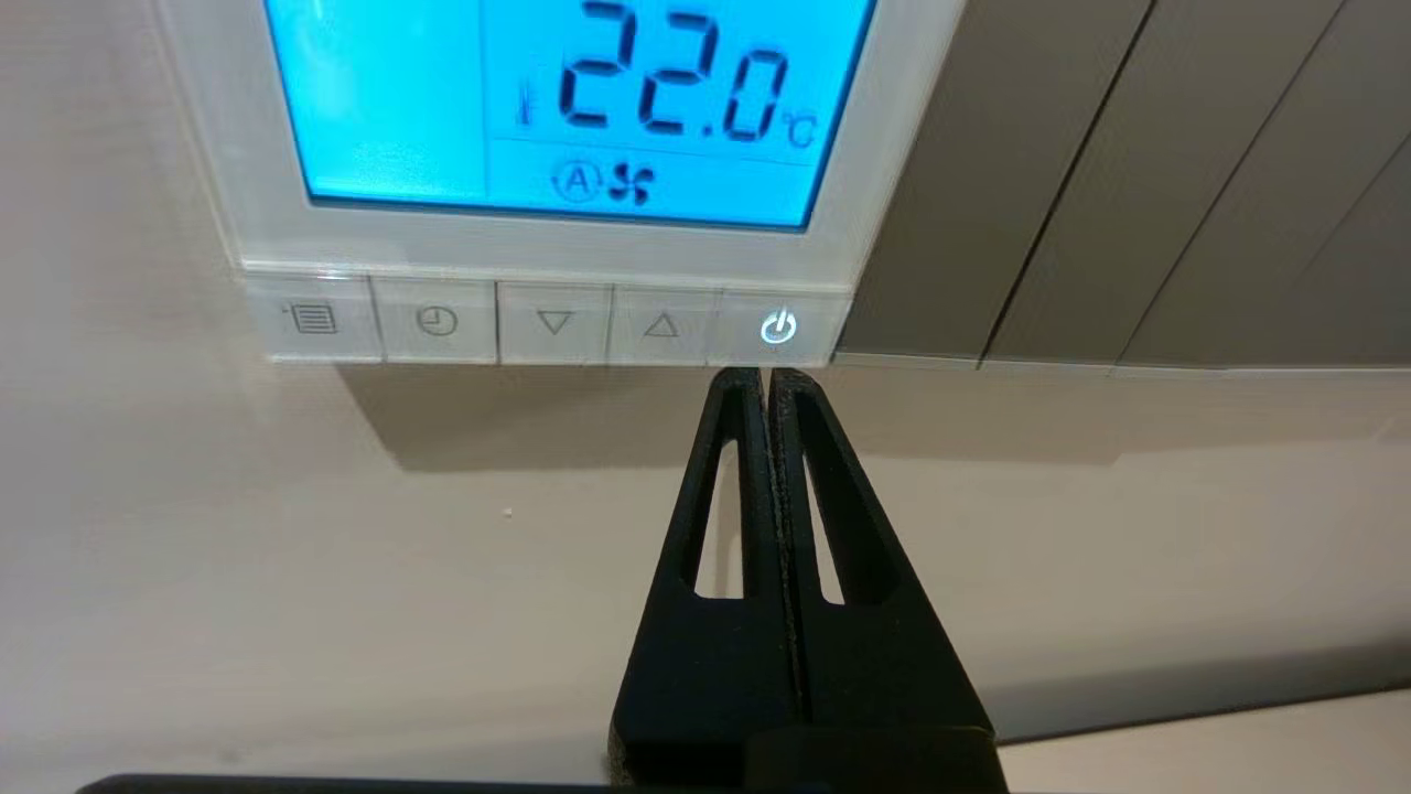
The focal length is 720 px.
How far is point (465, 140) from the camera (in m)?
0.088
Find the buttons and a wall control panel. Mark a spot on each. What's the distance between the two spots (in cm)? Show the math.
Buttons: pixel (551, 324), depth: about 10.7 cm
Wall control panel: pixel (551, 248), depth: about 10.0 cm
Offset across the image: about 1.0 cm
Depth offset = 10.7 - 10.0 = 0.7 cm
Total distance = sqrt(offset across the image^2 + depth offset^2) = sqrt(1.0^2 + 0.7^2) = 1.2 cm
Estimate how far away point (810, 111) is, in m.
0.094
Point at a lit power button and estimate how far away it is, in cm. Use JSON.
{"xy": [777, 328], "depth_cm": 11.6}
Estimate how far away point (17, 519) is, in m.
0.135
